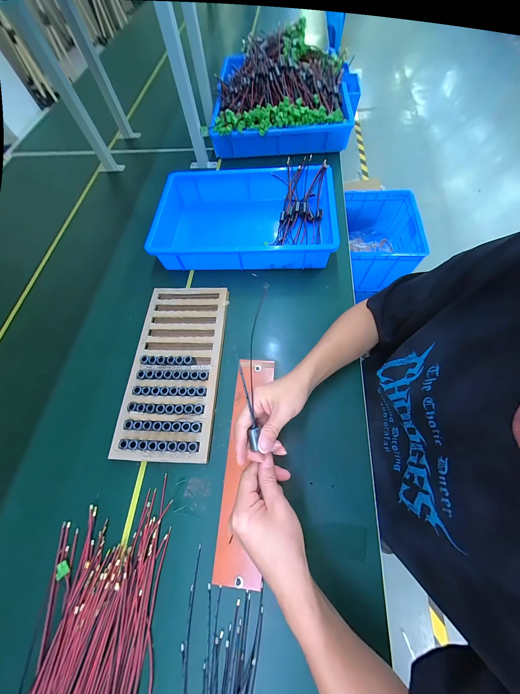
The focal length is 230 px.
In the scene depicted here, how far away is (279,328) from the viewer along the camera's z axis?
497 millimetres

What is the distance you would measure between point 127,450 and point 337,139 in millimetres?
970

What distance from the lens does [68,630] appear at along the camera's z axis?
31.4 centimetres

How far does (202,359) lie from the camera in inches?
18.37

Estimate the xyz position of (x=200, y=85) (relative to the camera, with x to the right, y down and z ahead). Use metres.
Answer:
(-0.159, -0.700, 0.610)

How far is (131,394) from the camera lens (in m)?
0.434

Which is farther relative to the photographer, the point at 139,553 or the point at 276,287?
the point at 276,287

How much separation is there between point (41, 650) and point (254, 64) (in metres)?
1.232

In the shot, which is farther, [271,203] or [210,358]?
[271,203]

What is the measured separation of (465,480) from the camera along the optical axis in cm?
21.2

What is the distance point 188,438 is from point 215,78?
3.078 feet

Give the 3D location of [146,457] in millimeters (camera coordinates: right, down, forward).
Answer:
(-196, 191, 393)

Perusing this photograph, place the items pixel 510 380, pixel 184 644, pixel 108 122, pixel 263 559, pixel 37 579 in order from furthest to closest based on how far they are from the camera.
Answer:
pixel 108 122, pixel 37 579, pixel 184 644, pixel 263 559, pixel 510 380

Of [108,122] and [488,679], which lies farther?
[108,122]

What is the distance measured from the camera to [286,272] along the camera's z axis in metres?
0.560

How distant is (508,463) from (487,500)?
0.128ft

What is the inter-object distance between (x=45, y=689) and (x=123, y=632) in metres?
0.094

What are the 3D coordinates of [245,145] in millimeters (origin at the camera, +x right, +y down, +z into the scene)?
(-41, -587, 664)

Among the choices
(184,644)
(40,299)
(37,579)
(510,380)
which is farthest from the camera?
(40,299)

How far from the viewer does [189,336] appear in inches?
19.22

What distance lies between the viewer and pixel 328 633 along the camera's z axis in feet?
0.732

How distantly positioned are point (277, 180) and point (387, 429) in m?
0.628

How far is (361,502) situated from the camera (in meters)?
0.363
